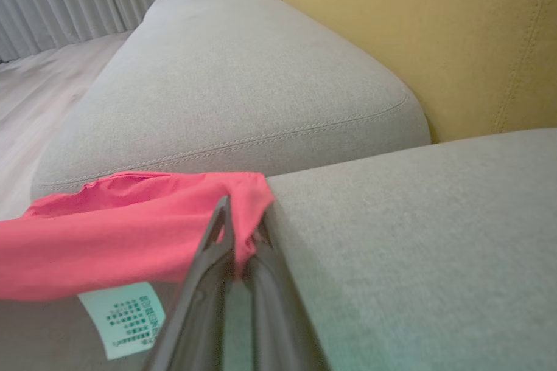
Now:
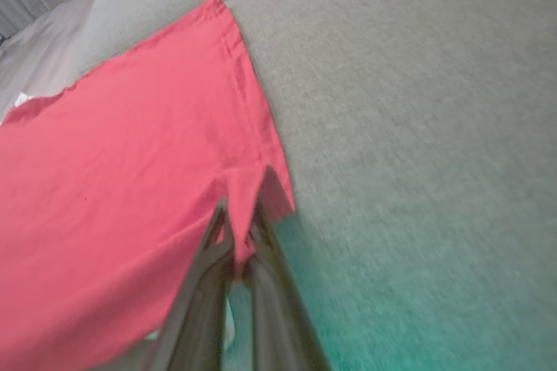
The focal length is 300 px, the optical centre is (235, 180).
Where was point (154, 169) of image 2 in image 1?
out of view
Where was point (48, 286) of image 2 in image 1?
out of view
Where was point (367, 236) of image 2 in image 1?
out of view
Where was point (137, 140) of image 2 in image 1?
out of view
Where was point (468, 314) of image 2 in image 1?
out of view
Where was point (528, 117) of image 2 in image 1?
out of view
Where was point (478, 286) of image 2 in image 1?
out of view
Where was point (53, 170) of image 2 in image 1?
out of view
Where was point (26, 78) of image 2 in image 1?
[6, 112]
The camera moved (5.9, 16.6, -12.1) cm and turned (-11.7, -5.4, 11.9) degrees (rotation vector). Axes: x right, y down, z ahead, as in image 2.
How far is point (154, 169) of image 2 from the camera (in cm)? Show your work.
Match in image 1: out of view, so can't triangulate
Depth by eye ≈ 17.6 cm
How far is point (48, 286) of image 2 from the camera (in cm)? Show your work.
Match in image 1: out of view, so can't triangulate
Depth by eye ≈ 15.7 cm
